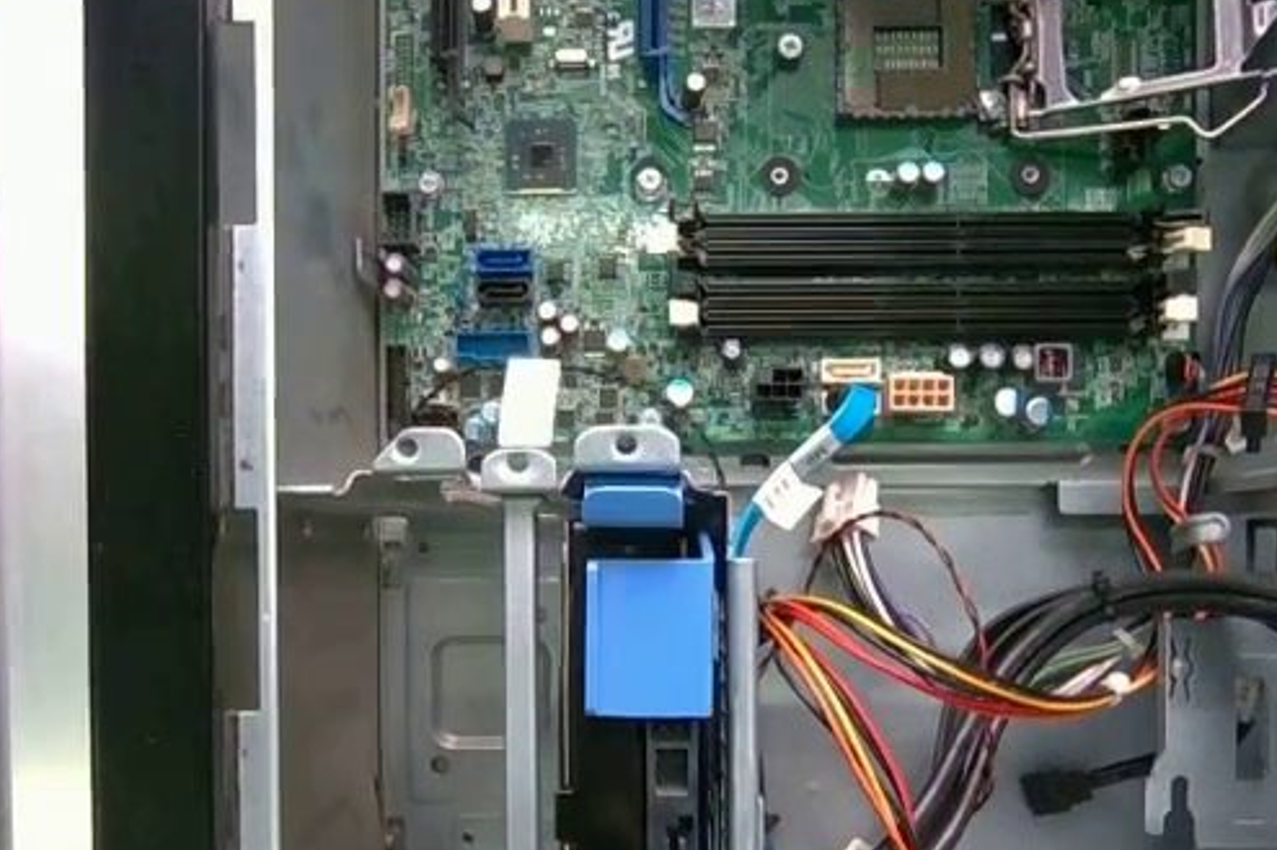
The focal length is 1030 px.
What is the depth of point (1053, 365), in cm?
29.7
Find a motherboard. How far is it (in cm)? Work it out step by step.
Location: (709, 166)
Edges: (383, 187), (1195, 187)
Span in pixels = 1195 − 383 = 812 px
True span ≈ 24.1 cm
Distance = focal length × true span / span in pixels = 1030 × 24.1 / 812 = 30.6 cm
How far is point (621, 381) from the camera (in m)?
0.30
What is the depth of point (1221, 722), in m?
0.26
